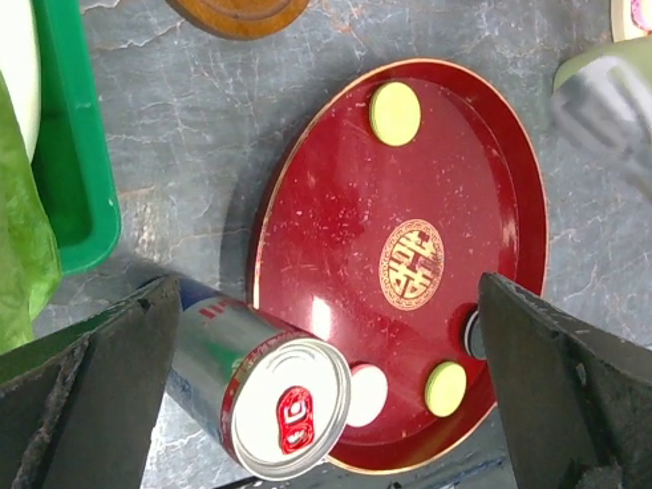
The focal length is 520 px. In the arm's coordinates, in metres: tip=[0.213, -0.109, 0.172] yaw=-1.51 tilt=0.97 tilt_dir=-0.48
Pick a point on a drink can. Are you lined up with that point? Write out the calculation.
Drink can: at (259, 383)
Going straight down, the gripper lands at: (146, 234)
Error right in the image ≈ -0.004 m
Error up in the image ≈ -0.038 m
Image right, in the arm's axes = (cos(yaw), sin(yaw)) = (cos(-1.51), sin(-1.51)) = (0.061, -0.998)
Image up, in the arm's axes = (-sin(yaw), cos(yaw)) = (0.998, 0.061)
Move = error right · image right + error up · image up = -0.004 · (0.061, -0.998) + (-0.038) · (0.998, 0.061) = (-0.038, 0.002) m
New position = tip + move = (0.213, -0.109) + (-0.038, 0.002) = (0.175, -0.107) m
Length of the move = √((-0.038)² + 0.002²) = 0.038 m
Lined up (within 0.02 m)? 0.038 ≥ 0.02, so no
